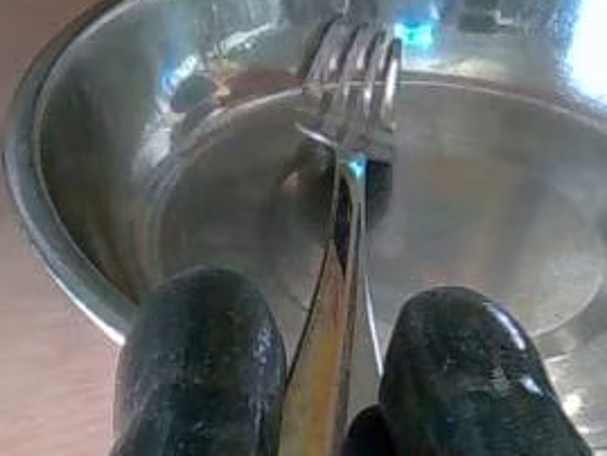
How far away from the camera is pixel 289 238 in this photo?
0.191 m

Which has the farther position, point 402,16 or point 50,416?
point 402,16

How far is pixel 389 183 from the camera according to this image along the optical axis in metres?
0.209

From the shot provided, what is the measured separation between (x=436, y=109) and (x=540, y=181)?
1.28 inches

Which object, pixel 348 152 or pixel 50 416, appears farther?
pixel 348 152

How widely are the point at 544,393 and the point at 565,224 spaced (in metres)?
0.135

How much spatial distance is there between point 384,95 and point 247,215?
51 mm

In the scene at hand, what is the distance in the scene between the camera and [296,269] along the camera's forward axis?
18.4 cm

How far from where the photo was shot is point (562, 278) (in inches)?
7.66

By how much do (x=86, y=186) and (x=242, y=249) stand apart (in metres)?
0.035

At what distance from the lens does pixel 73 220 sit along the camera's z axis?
0.567 feet

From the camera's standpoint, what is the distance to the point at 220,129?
0.214 meters

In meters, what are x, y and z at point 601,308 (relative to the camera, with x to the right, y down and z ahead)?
(0.061, 0.017, 0.189)

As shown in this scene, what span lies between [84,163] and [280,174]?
0.043m

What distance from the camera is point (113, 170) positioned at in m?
0.197

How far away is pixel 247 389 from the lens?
0.079 m

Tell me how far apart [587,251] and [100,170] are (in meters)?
0.106

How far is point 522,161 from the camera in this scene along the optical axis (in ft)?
0.720

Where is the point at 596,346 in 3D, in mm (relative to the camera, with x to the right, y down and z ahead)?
(58, 24, 182)

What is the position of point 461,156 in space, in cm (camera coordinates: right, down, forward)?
(3.7, -1.7, 21.9)
